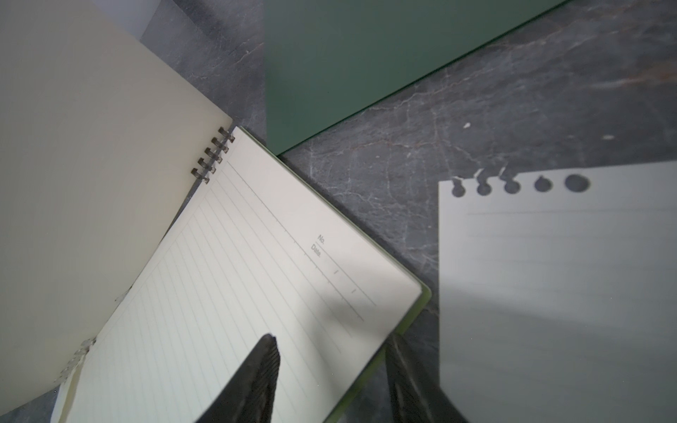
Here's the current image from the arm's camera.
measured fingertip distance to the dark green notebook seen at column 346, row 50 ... 0.172m
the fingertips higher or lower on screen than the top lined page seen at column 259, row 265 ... Lower
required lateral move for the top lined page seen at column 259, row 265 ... Left
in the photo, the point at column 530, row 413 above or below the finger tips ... Below
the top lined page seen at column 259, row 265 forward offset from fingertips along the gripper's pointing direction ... 0.048m
